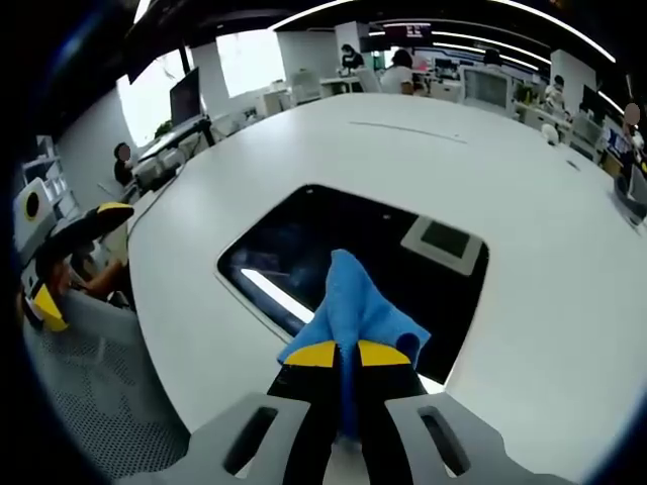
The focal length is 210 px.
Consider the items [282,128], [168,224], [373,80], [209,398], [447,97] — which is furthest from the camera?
[447,97]

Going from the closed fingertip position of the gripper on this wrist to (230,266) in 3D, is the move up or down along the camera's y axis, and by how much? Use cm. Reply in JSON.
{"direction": "up", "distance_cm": 3.7}

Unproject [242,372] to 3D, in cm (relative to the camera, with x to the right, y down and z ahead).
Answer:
(-6.7, 9.0, 12.5)

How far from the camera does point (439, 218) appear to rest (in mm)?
201

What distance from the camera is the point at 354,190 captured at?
0.254 m

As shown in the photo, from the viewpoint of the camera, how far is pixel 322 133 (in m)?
0.435

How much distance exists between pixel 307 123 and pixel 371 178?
395 mm

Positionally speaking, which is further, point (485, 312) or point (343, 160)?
point (343, 160)

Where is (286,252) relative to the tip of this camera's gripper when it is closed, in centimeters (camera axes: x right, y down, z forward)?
(-5.6, -5.1, 6.5)

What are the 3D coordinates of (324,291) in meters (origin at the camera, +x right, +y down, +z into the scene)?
(-0.008, 0.033, 0.159)

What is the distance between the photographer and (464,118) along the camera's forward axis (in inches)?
19.18

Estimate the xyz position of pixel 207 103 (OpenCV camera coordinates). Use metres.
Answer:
(-2.758, -3.120, 3.225)

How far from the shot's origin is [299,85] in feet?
8.717

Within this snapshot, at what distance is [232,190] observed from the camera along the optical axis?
312mm

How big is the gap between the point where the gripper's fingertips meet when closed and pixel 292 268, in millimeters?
79

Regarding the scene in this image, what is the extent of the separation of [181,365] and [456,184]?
0.363 metres

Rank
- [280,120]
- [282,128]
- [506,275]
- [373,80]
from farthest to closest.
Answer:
[373,80]
[280,120]
[282,128]
[506,275]

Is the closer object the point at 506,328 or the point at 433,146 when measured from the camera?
the point at 506,328

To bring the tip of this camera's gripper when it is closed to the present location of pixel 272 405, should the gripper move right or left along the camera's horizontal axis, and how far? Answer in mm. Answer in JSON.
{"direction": "left", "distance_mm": 32}

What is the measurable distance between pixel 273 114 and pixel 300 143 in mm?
4265

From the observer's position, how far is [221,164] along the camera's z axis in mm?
426

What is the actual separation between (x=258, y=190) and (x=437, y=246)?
0.818ft

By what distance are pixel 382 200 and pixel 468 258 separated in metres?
0.115

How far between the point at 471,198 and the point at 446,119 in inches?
16.69

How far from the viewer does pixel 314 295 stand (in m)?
0.158

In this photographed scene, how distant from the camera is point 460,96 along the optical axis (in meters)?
1.230

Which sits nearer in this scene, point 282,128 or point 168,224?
point 168,224
